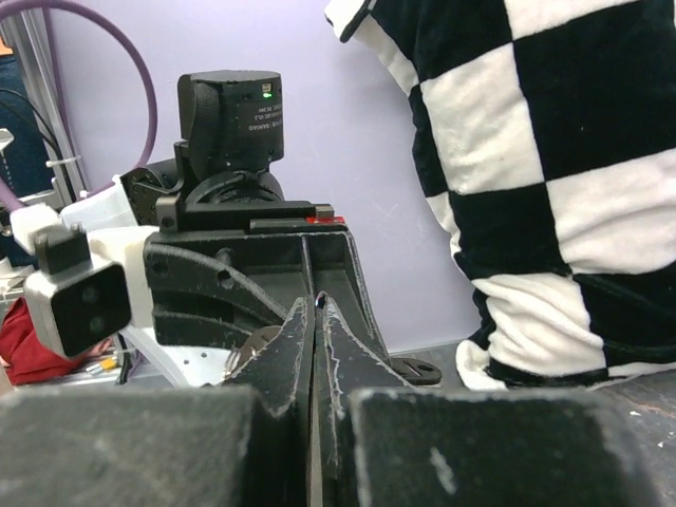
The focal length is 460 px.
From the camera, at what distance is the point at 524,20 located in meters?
0.439

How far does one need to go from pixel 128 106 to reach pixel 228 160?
0.455m

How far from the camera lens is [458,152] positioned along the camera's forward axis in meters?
0.541

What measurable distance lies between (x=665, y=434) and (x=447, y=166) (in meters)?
0.380

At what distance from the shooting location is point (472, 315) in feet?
2.491

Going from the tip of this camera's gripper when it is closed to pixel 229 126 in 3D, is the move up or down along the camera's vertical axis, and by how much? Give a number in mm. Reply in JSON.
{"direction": "up", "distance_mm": 89}

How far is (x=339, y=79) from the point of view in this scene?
63.1 cm

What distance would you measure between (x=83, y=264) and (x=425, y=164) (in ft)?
1.559

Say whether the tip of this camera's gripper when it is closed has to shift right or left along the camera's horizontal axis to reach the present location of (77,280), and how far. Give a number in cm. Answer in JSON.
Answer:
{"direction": "left", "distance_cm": 11.7}

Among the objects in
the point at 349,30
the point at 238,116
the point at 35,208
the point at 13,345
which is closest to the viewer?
the point at 35,208

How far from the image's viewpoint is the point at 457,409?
33 millimetres

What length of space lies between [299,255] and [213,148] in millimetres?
86

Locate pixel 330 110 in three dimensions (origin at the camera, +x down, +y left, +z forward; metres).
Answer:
(-0.202, 0.011, 0.645)

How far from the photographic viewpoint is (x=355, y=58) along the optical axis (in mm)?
622

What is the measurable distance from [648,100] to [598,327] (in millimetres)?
251

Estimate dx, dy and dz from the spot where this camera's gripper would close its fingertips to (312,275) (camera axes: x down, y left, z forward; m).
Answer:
(-0.007, 0.005, 0.063)

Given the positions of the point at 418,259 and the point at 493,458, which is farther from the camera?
the point at 418,259

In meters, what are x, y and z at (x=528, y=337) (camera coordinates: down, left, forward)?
(0.103, -0.235, 0.569)

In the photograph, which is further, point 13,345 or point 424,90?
point 13,345

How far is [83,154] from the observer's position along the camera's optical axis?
64.7cm

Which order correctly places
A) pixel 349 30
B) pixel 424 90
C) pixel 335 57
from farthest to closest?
1. pixel 335 57
2. pixel 424 90
3. pixel 349 30

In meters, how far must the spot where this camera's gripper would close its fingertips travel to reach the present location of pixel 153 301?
0.112

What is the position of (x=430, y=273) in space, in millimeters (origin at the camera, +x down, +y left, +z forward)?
(31, -147, 735)

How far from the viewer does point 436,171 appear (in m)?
0.609

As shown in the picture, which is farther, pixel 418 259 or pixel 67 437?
pixel 418 259

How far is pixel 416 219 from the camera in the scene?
2.307ft

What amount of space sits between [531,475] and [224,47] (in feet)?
2.193
